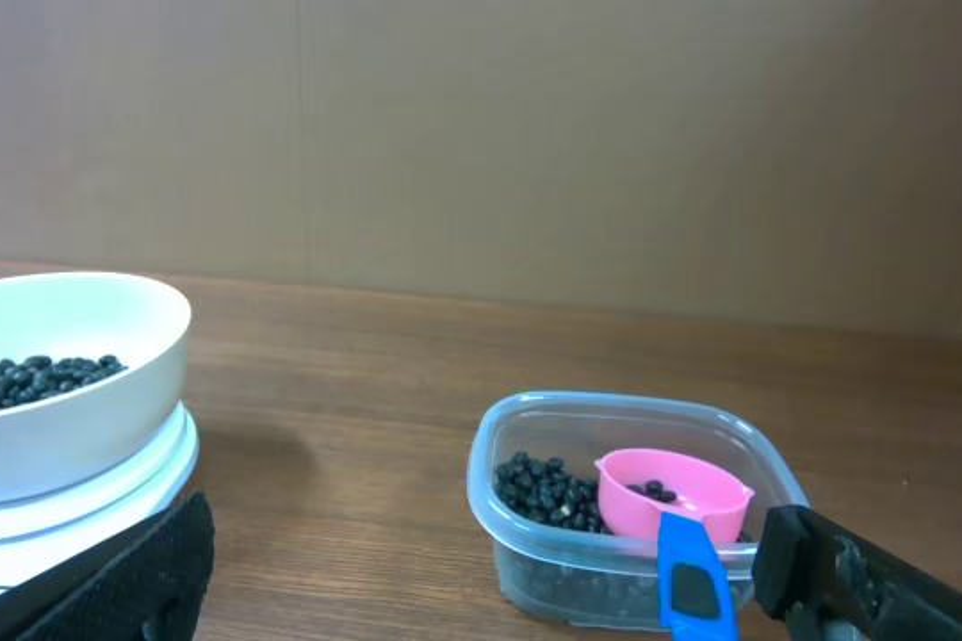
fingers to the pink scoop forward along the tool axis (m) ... 0.191
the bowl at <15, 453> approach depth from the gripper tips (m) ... 0.131
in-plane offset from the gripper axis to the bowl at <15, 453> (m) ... 0.212 left; 0.087 down
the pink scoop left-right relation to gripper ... right
